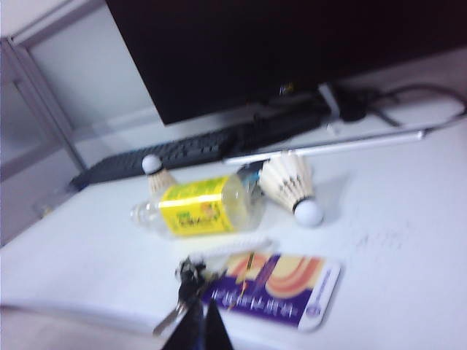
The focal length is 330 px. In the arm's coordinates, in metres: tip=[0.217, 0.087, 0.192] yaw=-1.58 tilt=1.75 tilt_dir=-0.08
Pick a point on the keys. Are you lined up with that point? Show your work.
Keys: at (188, 281)
Where the gripper would land, going straight down: below the image
Error right in the image ≈ -0.077 m
Error up in the image ≈ 0.167 m
Image right, in the arm's axes = (cos(yaw), sin(yaw)) = (cos(-1.58), sin(-1.58)) = (-0.009, -1.000)
Image up, in the arm's axes = (-sin(yaw), cos(yaw)) = (1.000, -0.009)
Move = error right × image right + error up × image up = -0.077 × (-0.009, -1.000) + 0.167 × (1.000, -0.009) = (0.168, 0.075) m
Target = tip + move = (0.217, 0.087) + (0.168, 0.075) = (0.385, 0.162) m
Distance to move = √(0.168² + 0.075²) = 0.184 m
Lined up (within 0.02 m)? 0.184 ≥ 0.02, so no
